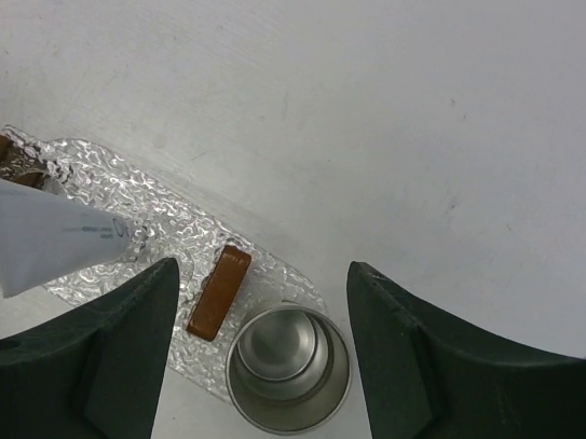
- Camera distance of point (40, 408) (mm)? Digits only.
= 57
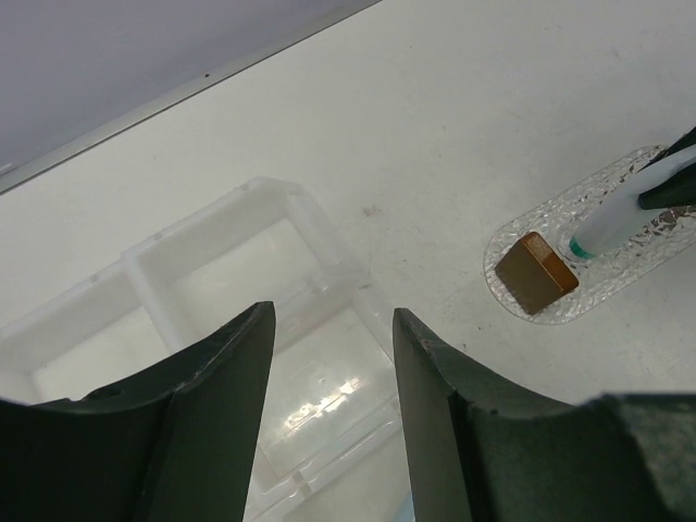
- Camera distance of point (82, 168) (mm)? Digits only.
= 502
